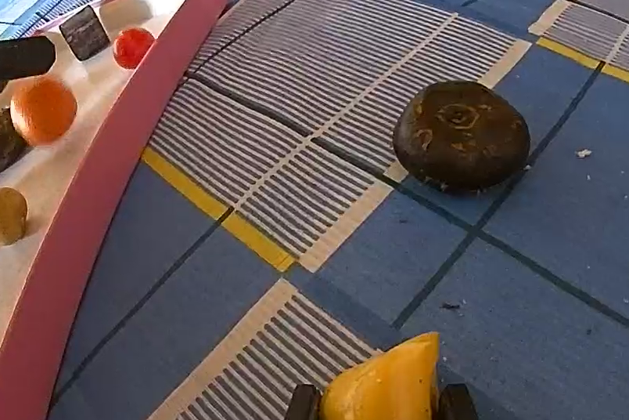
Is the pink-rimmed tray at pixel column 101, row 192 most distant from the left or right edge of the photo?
right

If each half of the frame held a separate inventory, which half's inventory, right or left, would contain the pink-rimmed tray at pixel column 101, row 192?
left

